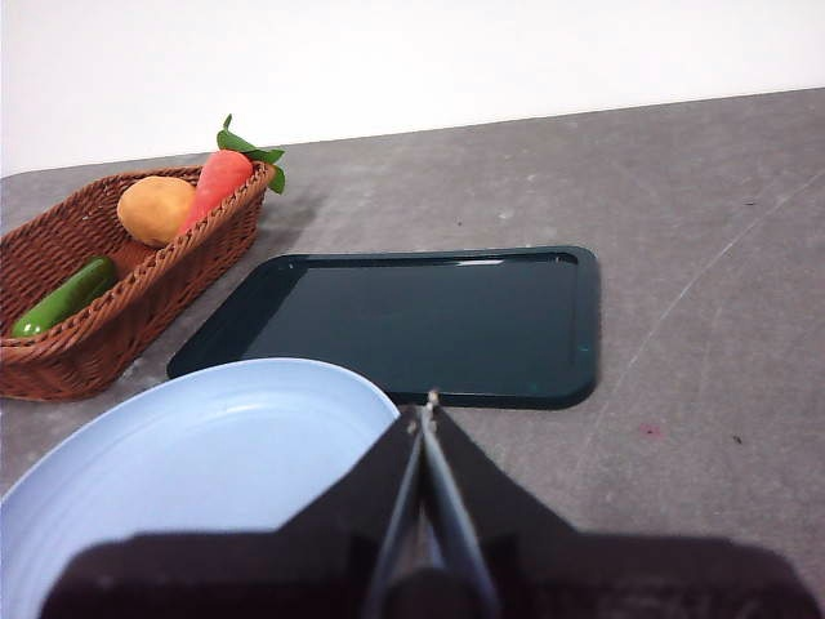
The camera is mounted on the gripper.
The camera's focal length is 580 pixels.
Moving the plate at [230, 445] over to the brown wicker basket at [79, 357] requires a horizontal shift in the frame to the left.
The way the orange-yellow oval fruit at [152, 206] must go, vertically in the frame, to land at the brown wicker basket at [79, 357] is down.
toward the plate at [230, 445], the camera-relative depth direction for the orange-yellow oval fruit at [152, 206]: closer
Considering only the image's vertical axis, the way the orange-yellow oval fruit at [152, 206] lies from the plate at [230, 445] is up.
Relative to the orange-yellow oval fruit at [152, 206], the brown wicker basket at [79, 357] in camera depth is closer.
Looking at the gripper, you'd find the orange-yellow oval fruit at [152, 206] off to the left in this shot.
